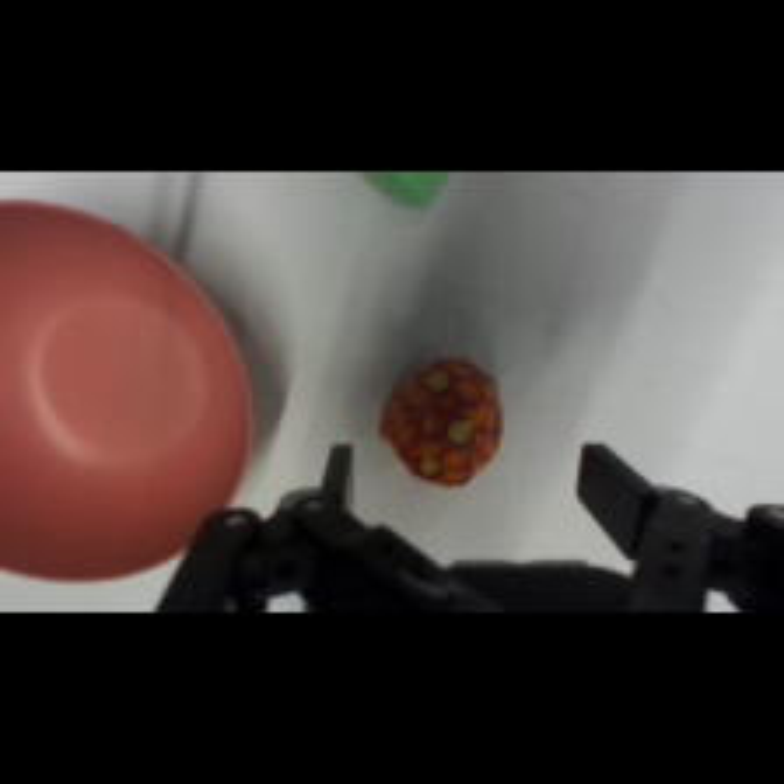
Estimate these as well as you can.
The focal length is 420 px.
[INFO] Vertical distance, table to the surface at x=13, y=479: 2.7 cm
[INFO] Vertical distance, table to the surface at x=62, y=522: 3.2 cm
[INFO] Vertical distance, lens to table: 24.8 cm
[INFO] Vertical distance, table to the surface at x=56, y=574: 5.4 cm
